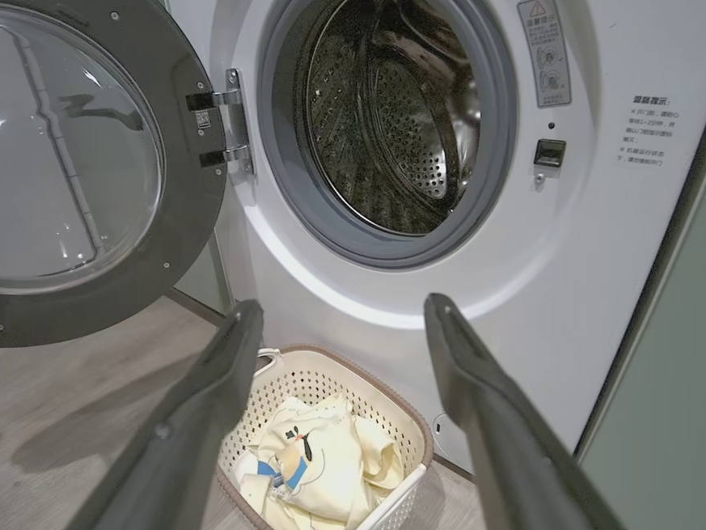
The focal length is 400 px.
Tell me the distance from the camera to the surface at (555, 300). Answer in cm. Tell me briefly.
37.1cm or so.
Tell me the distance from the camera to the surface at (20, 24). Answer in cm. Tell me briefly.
34.4cm or so.
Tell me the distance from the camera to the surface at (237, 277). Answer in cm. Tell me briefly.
70.7cm or so.
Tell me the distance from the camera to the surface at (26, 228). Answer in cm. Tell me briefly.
41.6cm or so.
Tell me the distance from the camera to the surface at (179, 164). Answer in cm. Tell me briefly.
49.3cm or so.
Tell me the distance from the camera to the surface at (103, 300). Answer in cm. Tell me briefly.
50.4cm or so.
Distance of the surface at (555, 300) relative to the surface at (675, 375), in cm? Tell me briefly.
Somewhere around 11.3cm.
